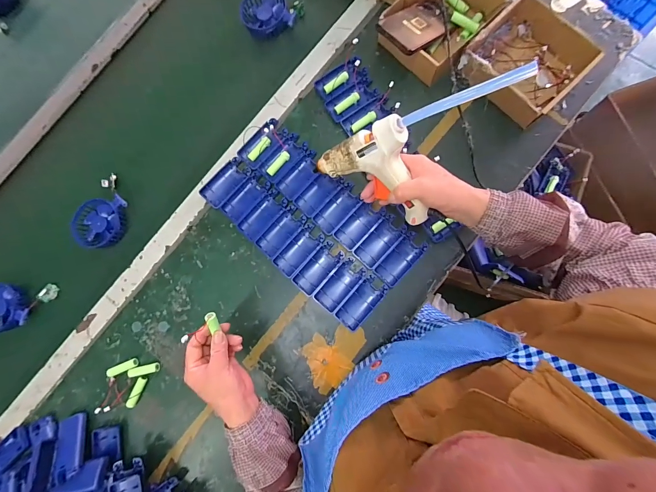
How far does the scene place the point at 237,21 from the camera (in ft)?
2.043

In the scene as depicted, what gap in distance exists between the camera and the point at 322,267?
51.4cm

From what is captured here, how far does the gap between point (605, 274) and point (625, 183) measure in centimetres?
60.8

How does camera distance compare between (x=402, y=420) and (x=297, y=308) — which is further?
(x=297, y=308)

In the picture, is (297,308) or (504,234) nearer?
(504,234)

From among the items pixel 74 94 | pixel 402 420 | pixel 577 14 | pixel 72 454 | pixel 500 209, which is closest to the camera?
pixel 402 420

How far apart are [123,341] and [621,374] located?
25.82 inches

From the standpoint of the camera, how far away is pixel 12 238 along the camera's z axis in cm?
61.1

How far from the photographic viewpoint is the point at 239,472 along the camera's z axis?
38.9 centimetres

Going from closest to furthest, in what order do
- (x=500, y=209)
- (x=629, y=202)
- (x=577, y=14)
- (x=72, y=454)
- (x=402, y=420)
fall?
(x=402, y=420) < (x=500, y=209) < (x=72, y=454) < (x=577, y=14) < (x=629, y=202)

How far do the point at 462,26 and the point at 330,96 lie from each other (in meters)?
0.257

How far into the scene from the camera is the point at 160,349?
1.753 ft

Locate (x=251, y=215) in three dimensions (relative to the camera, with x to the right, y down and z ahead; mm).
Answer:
(-136, -54, 541)

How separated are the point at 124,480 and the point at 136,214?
0.453 m

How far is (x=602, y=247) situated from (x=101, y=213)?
75.8cm

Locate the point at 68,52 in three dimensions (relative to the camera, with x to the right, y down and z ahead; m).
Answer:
(-0.566, -0.422, 0.666)

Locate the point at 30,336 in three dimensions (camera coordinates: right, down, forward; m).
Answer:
(-0.589, 0.179, 0.604)

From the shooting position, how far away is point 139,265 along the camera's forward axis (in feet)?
1.820

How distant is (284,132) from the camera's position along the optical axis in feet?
1.805

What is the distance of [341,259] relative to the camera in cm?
51.2

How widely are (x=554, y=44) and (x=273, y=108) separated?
0.498m

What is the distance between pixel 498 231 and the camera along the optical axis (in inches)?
14.87

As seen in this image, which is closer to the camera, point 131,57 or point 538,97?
point 538,97
